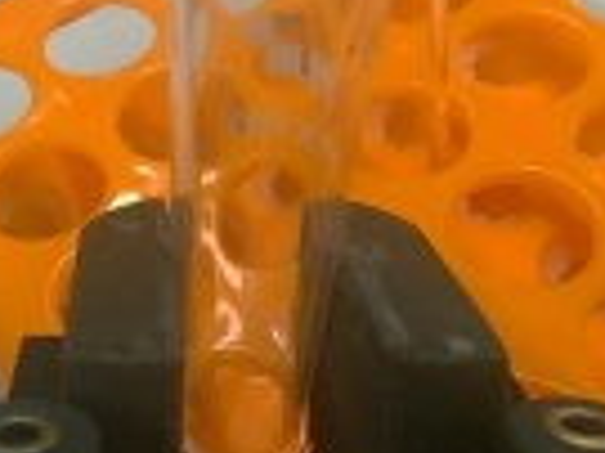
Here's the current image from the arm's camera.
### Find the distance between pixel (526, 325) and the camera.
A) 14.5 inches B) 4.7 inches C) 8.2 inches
B)

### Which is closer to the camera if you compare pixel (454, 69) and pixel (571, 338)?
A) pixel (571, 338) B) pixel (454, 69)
A)

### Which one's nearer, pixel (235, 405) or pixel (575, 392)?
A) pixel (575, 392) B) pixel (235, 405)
B)

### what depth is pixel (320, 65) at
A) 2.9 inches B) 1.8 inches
A)

